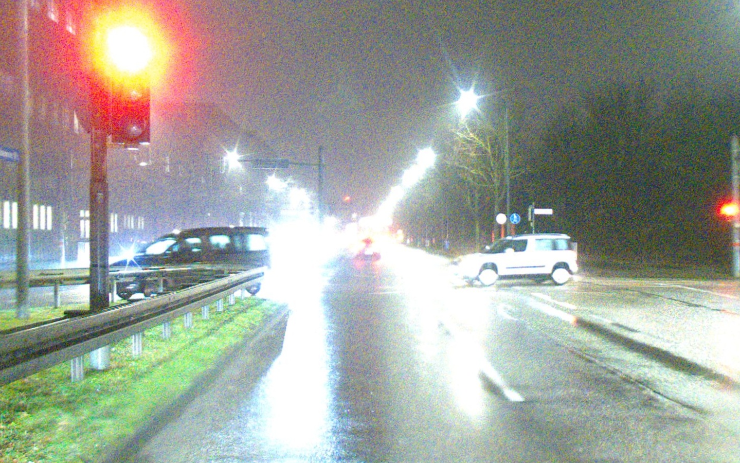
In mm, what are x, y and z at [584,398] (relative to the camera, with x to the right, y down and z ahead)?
(2163, 1607, 8280)

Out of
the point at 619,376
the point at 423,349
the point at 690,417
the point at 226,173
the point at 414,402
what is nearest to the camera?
the point at 690,417

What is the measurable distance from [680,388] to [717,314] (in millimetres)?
9170

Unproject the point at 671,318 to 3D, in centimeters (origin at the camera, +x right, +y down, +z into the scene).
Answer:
(605, 166, 1647)

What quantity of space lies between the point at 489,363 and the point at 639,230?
48.7 metres

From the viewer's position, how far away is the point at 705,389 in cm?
885

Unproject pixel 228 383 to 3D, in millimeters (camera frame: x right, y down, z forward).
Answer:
(-1548, 1578, 9085)

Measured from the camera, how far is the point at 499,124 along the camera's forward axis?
184 ft

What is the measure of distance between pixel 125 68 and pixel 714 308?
14.6 metres

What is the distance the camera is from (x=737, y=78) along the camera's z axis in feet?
85.3

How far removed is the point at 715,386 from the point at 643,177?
57590 millimetres

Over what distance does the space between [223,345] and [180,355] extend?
1.27 metres

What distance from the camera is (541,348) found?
39.6 feet

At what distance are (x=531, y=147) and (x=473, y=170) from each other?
495 centimetres

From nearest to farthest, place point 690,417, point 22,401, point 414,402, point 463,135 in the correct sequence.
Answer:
point 22,401, point 690,417, point 414,402, point 463,135

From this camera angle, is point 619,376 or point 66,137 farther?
point 66,137

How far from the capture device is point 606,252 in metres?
56.5

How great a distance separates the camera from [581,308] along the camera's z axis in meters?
18.8

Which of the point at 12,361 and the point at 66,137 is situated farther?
the point at 66,137

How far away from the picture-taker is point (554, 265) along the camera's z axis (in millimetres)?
27240

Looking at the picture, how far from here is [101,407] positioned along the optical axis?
6562 millimetres

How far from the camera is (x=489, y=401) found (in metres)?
8.23

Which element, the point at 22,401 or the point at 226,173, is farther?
the point at 226,173
